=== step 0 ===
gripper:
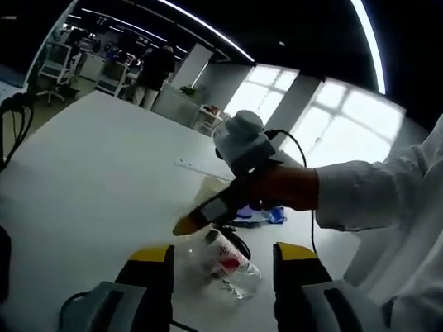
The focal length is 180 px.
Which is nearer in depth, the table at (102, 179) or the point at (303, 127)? The table at (102, 179)
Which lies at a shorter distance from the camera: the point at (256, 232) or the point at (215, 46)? The point at (256, 232)
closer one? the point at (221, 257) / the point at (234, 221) The point at (221, 257)
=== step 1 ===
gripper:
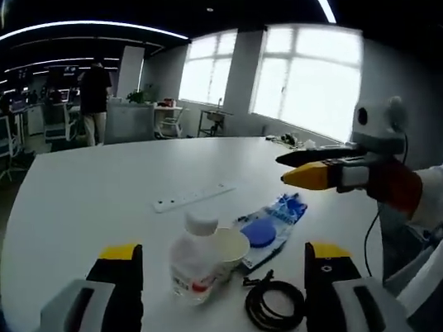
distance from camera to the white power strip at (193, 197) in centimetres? About 49.7 centimeters
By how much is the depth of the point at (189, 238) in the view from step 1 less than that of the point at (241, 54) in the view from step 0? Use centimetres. 393.8 centimeters
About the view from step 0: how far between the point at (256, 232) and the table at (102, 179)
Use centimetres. About 40.6 centimeters
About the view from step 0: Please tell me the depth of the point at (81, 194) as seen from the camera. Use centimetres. About 22.7 centimeters
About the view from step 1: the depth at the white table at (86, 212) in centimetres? About 32.2 centimeters
